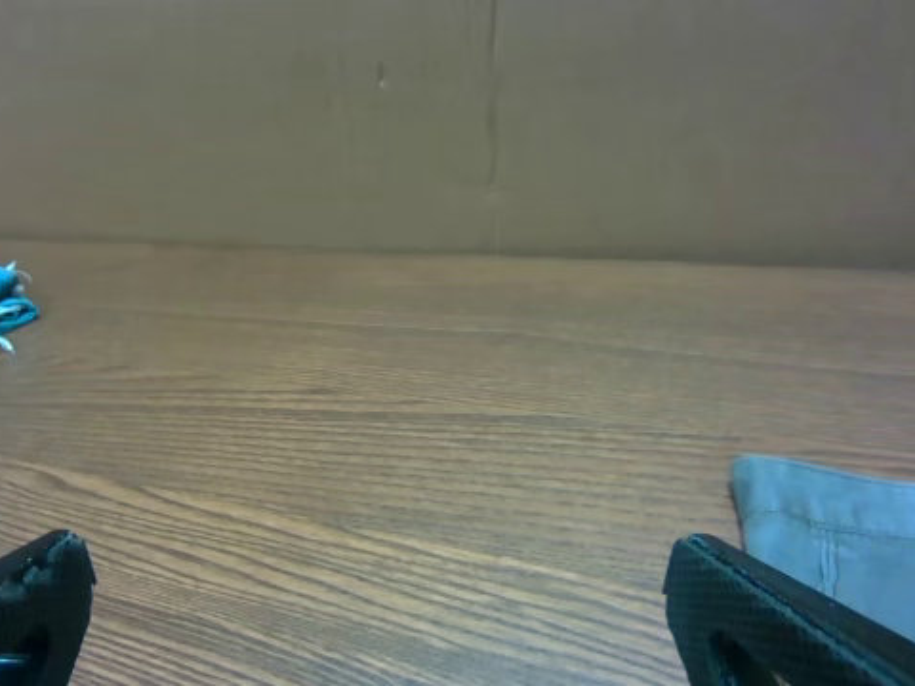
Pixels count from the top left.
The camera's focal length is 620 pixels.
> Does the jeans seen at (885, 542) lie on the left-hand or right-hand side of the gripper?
right
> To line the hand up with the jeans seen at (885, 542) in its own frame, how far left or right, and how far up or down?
right: 23.1 centimeters / down: 12.9 centimeters
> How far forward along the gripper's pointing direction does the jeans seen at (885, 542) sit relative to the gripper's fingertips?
14.7 centimeters
